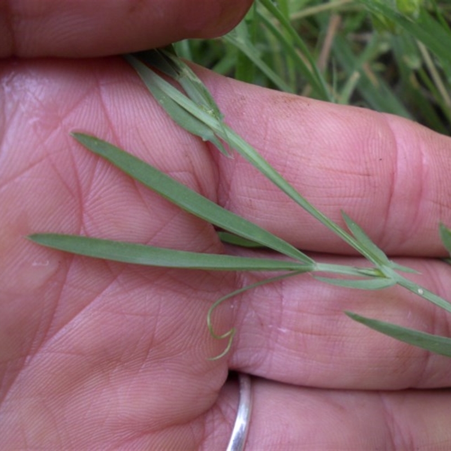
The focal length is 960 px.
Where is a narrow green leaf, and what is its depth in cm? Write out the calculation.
Position in the image: (159, 253)
Opposite edges: (31, 238), (310, 269)
Size in the image = √((310 - 31)² + (269 - 238)²) = 281 px
Real size ≈ 4.4 cm
Depth = focal length × real size / size in the image = 960 × 4.4 / 281 = 15.0 cm
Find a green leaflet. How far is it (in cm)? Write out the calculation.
Position in the image: (187, 197)
Opposite edges: (74, 135), (312, 263)
Size in the image = √((312 - 74)² + (263 - 135)²) = 270 px
Real size ≈ 4.3 cm
Depth = focal length × real size / size in the image = 960 × 4.3 / 270 = 15.3 cm
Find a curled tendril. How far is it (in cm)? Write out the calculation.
Position in the image: (230, 295)
Opposite edges: (208, 359), (300, 270)
Size in the image = √((300 - 208)² + (359 - 270)²) = 128 px
Real size ≈ 2.2 cm
Depth = focal length × real size / size in the image = 960 × 2.2 / 128 = 16.5 cm
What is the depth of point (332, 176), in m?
0.174
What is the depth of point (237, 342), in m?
0.182
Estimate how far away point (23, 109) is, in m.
0.153
